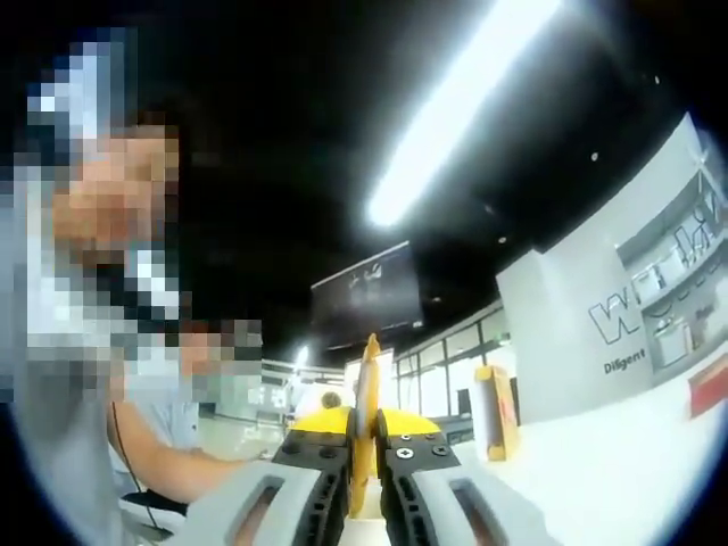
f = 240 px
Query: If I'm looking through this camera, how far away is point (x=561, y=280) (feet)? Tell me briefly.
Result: 7.1 feet, roughly.
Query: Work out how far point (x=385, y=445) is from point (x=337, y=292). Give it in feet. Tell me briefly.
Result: That's roughly 3.4 feet.
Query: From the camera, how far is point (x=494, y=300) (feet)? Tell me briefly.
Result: 11.2 feet from the camera.
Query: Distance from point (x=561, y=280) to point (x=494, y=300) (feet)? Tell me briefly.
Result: approx 4.3 feet
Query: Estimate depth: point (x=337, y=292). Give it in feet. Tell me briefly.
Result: 3.6 feet.
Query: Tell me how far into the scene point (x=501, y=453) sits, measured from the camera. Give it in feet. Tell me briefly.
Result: 1.3 feet or so.
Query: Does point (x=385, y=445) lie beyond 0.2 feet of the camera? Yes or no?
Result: yes
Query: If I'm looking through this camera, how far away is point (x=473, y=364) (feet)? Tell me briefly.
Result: Close to 11.9 feet.
